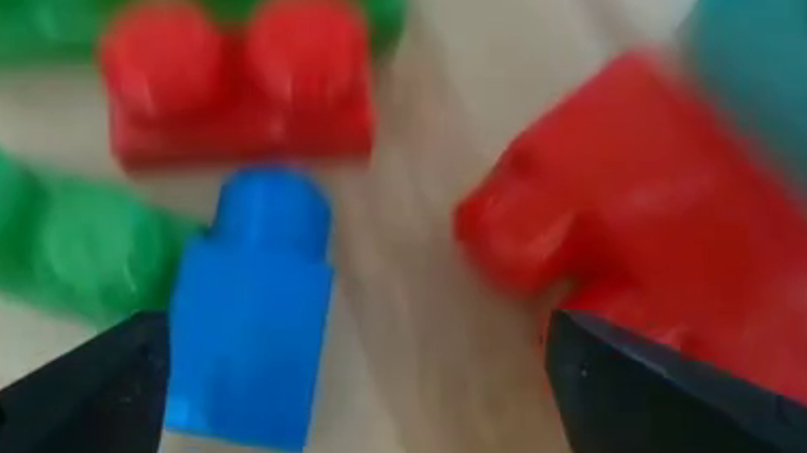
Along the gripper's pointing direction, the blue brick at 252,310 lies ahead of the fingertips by 2.6 cm.
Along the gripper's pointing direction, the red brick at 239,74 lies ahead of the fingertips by 6.0 cm.
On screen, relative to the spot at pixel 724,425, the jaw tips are higher.
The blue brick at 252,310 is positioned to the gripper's left.
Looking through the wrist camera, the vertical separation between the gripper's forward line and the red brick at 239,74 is 3.3 cm up.
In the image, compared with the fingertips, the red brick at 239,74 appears higher.
